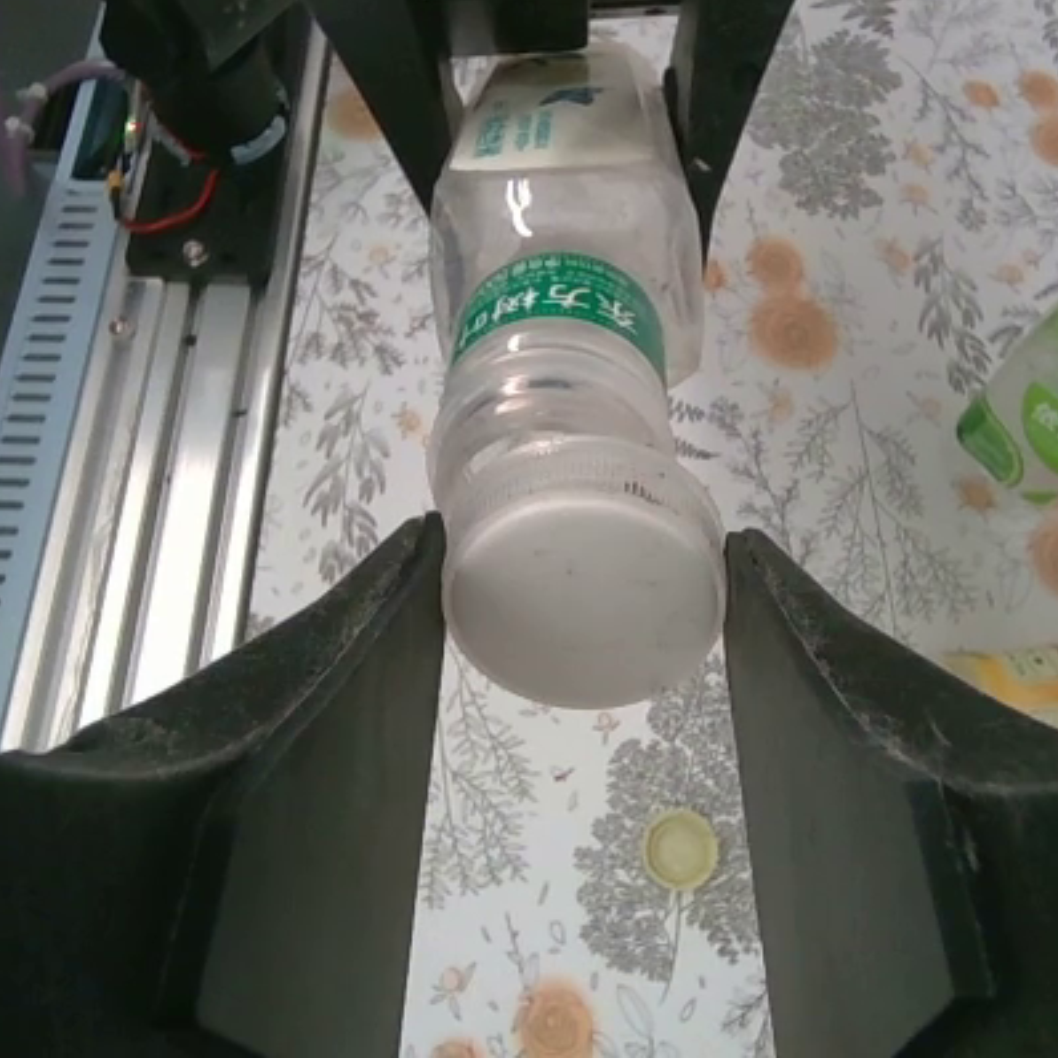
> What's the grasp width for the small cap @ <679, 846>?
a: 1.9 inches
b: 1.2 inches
b: 1.2 inches
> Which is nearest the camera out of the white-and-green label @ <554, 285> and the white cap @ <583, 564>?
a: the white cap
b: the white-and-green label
a: the white cap
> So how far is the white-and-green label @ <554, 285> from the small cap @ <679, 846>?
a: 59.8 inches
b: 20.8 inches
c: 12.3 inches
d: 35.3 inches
c: 12.3 inches
